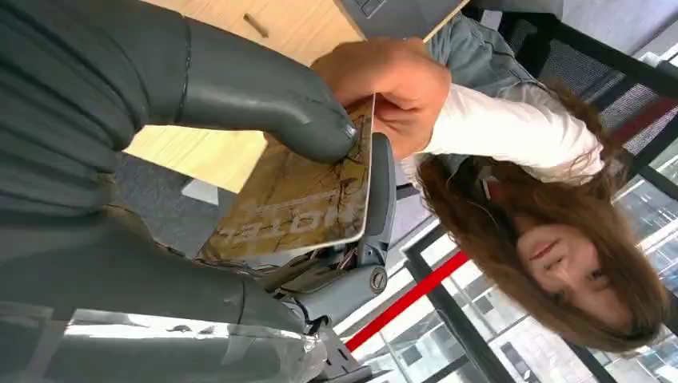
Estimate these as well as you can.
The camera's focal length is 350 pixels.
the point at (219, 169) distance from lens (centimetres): 51.6
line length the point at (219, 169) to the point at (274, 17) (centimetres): 23.0
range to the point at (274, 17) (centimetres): 40.1
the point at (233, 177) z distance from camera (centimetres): 54.5
